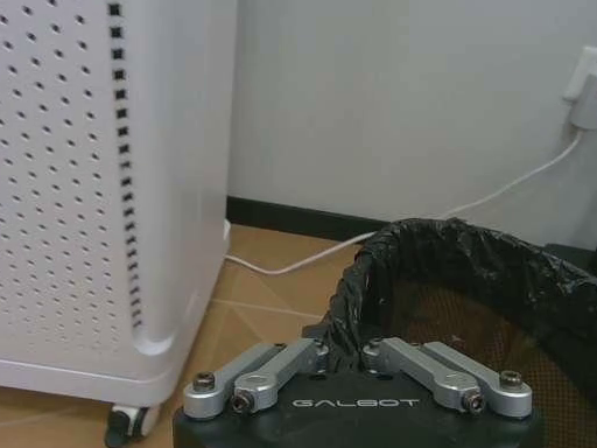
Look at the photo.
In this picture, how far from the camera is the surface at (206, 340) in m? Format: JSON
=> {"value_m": 0.669}
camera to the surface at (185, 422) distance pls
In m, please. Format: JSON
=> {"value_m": 0.140}
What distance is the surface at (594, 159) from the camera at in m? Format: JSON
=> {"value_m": 0.797}
